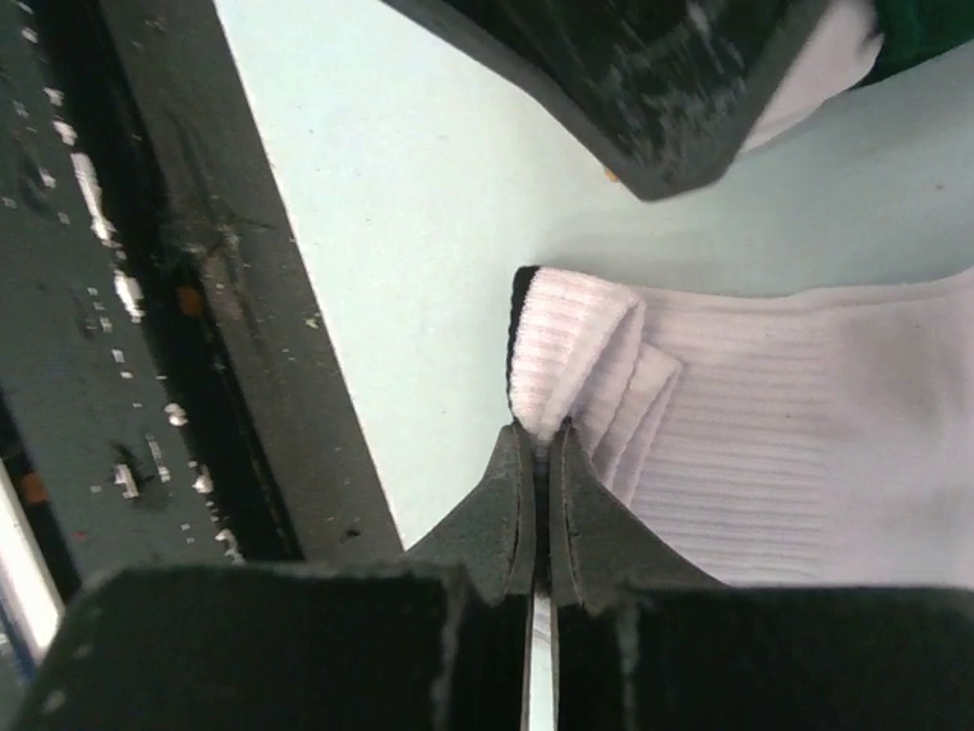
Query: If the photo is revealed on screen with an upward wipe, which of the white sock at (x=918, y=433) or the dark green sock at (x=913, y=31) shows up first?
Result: The white sock
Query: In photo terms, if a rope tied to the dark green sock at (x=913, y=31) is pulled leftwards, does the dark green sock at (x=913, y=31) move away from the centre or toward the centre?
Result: Toward the centre
